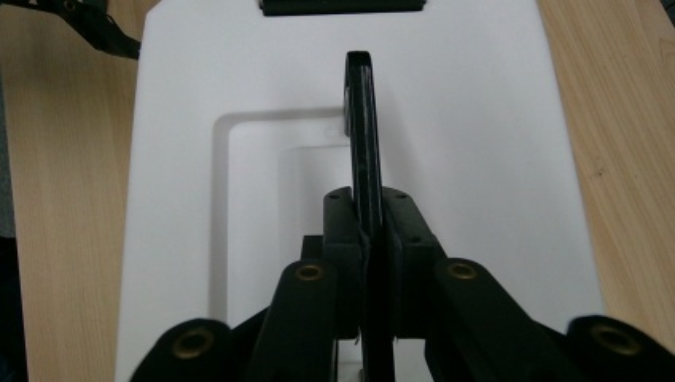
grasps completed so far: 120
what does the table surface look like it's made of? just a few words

light wood or wood laminate

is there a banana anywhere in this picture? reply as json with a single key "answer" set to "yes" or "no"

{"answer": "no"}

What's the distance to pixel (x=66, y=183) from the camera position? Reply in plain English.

279 mm, roughly.

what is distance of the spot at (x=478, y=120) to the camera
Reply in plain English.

I'd say 158 mm.

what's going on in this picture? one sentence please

a black two-jaw gripper is holding a thin dark object edge-on above a white panel with a recessed outline, which sits on a light wooden table.

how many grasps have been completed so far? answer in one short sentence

120 grasps have been completed so far.

